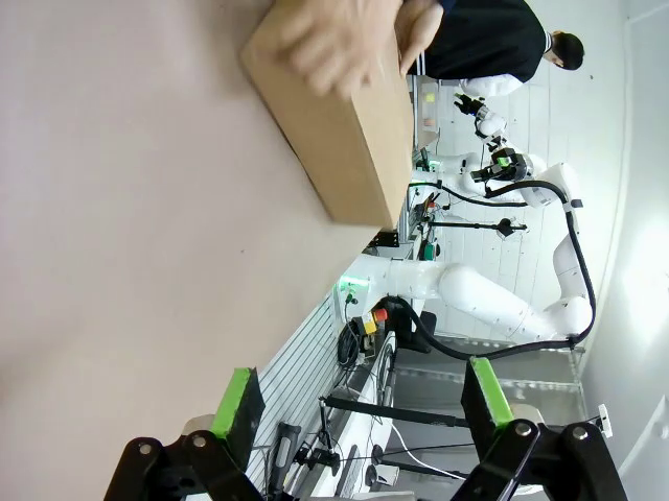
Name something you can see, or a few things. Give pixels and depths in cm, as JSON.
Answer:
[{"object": "box", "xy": [341, 125], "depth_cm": 40.7}]

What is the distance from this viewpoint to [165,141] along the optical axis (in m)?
0.275

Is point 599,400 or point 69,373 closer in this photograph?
point 69,373

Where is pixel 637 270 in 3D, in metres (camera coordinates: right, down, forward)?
(2.592, 0.126, 2.509)

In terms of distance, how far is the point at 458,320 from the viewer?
3.656 meters

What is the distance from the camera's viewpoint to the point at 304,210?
52.3cm

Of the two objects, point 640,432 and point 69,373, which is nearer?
point 69,373

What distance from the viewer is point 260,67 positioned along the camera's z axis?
352mm

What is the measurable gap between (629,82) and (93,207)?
3647mm

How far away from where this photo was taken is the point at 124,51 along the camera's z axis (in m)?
0.217

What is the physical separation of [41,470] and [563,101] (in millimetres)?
3508

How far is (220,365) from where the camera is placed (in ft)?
1.203

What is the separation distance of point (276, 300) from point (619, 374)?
353.6 cm

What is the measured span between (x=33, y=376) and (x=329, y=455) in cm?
82.6

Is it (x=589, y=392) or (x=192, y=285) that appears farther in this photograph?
(x=589, y=392)

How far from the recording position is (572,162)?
2.732 m

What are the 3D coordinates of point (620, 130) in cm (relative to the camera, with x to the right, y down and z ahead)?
(243.9, -106.9, 244.9)

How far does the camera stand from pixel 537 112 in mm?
2696
